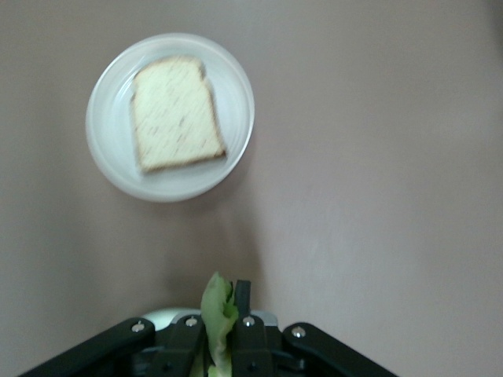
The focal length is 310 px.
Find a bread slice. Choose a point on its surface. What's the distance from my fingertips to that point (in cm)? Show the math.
Where the fingertips would meet: pixel (233, 300), depth ≈ 16.4 cm
Bread slice: pixel (177, 129), depth ≈ 36.3 cm
Forward = object depth − fingertip depth = 36.3 − 16.4 = 19.9 cm
Right of the fingertips ≈ -8.0 cm
Down from the fingertips ≈ -13.1 cm
Distance = √(forward² + right² + down²) = √(19.9² + (-8.0)² + (-13.1)²) = 25.1 cm
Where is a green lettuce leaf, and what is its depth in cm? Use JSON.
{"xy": [218, 310], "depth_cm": 12.8}
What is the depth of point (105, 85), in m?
0.367
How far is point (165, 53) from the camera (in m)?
0.372
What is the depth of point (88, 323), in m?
0.361
